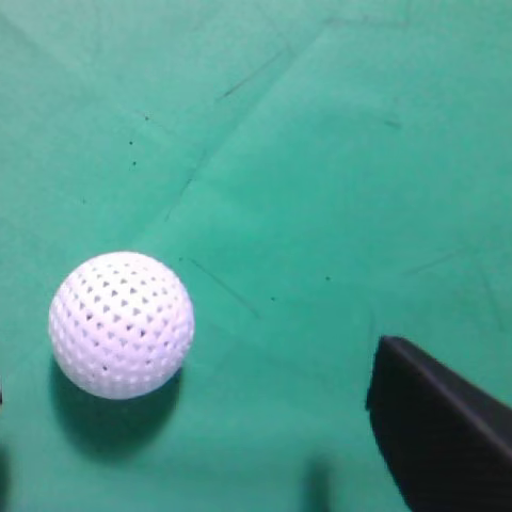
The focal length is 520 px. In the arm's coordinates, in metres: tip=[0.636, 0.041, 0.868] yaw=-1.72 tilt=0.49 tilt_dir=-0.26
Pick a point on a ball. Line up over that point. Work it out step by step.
Ball: at (121, 323)
Spot straight below the gripper: (185, 369)
Error right in the image ≈ -0.016 m
Error up in the image ≈ 0.011 m
Image right, in the arm's axes = (cos(yaw), sin(yaw)) = (cos(-1.72), sin(-1.72)) = (-0.149, -0.989)
Image up, in the arm's axes = (-sin(yaw), cos(yaw)) = (0.989, -0.149)
Move = error right × image right + error up × image up = -0.016 × (-0.149, -0.989) + 0.011 × (0.989, -0.149) = (0.013, 0.014) m
Goal = tip + move = (0.636, 0.041) + (0.013, 0.014) = (0.649, 0.055) m
Distance to move = √(0.013² + 0.014²) = 0.019 m
Already lined up (within 0.02 m)? 0.019 < 0.02, so yes
